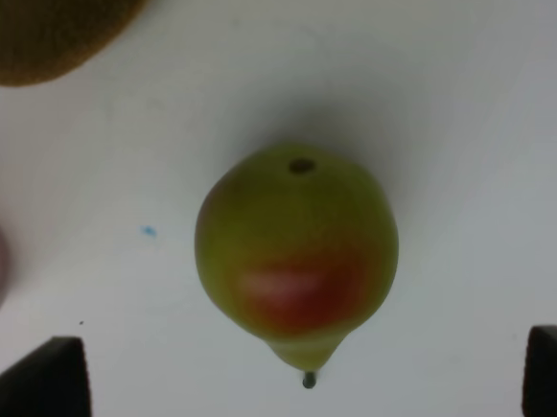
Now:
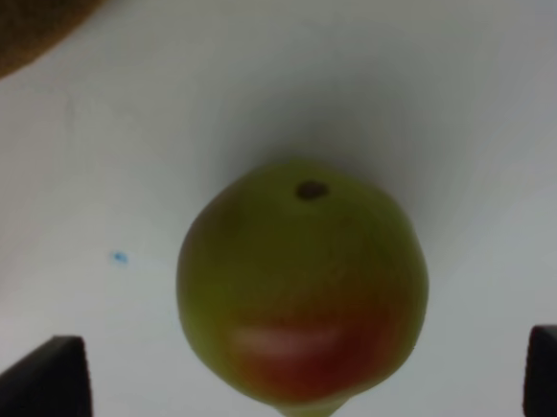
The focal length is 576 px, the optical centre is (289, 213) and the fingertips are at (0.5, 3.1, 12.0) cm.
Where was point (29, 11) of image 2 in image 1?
[80, 24]
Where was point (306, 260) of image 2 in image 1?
[295, 219]
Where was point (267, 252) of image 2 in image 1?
[265, 213]
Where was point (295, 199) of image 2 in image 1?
[288, 173]
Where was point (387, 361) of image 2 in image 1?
[364, 302]
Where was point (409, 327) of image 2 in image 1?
[382, 274]
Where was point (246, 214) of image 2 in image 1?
[248, 184]
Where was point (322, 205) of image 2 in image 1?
[310, 177]
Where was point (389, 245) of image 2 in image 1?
[364, 209]
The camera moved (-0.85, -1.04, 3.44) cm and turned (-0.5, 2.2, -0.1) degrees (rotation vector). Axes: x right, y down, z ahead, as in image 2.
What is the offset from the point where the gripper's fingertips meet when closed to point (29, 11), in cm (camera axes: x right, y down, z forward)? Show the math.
Same point in image 1: (80, 24)
Lens distortion: small
Without the rotation = (80, 24) rotated by (0.5, -2.2, 0.1) degrees = (54, 15)
Disparity in x = 54 - 29 = 25 px
Pixels from centre = 54 - 289 = -235 px
Depth = (focal length × move right - pixels from centre × move ahead) / disparity = (576 × (-0.85) - (-235) × 3.44) / 25 = (-489.6 - (-808.4)) / 25 = 318.8 / 25 = 12.8 cm
Right of the camera = (x - centre x) × depth / focal length = (29 - 289) × 12.8 / 576 = -5.8 cm
Down from the camera = (y - centre y) × depth / focal length = (11 - 213) × 12.8 / 576 = -4.5 cm
From the fingertips = (right, down, depth) - fingertips = (-5.8, -4.5, 12.8) - (0.5, 3.1, 12.0) = (-6.3, -7.6, 0.8) cm
Between the fingers? no
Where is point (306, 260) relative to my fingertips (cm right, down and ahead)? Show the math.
Same point in image 1: (295, 219)
Lens distortion: small
Without the rotation = (295, 219) rotated by (0.5, -2.2, 0.1) degrees = (273, 214)
Disparity in y = 214 - 260 = -46 px
Pixels from centre = 214 - 213 = 1 px
Depth = (focal length × move down - pixels from centre × move ahead) / disparity = (576 × (-1.04) - 1 × 3.44) / (-46) = (-599.04 - 3.44) / (-46) = -602.48 / (-46) = 13.1 cm
Right of the camera = (x - centre x) × depth / focal length = (306 - 289) × 13.1 / 576 = 0.4 cm
Down from the camera = (y - centre y) × depth / focal length = (260 - 213) × 13.1 / 576 = 1.1 cm
From the fingertips = (right, down, depth) - fingertips = (0.4, 1.1, 13.1) - (0.5, 3.1, 12.0) = (-0.1, -2.0, 1.1) cm
Between the fingers? no
